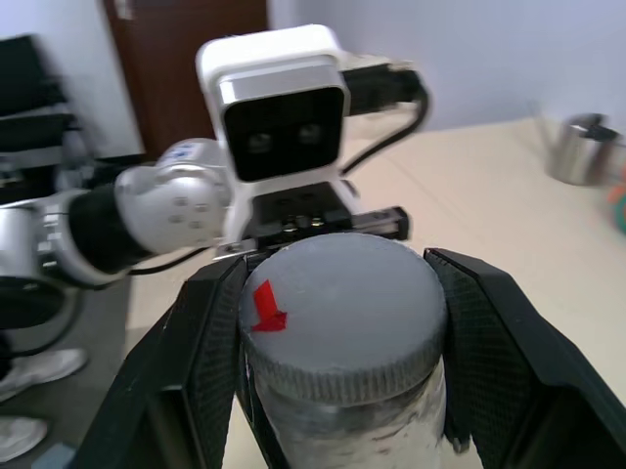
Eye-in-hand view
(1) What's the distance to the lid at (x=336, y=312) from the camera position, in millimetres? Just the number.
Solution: 83
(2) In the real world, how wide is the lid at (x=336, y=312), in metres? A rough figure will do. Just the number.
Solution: 0.04
